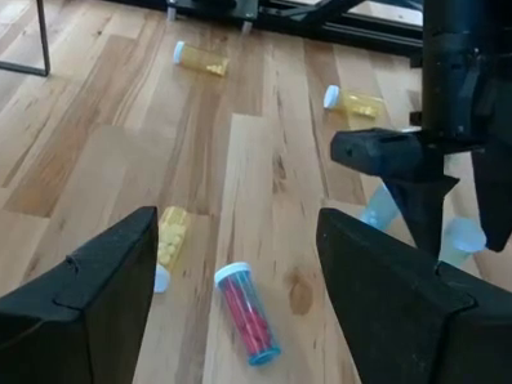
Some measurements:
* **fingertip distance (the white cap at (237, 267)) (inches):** 7
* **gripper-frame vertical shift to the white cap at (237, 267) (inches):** down 5
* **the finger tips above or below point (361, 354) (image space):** above
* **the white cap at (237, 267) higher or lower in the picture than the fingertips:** lower
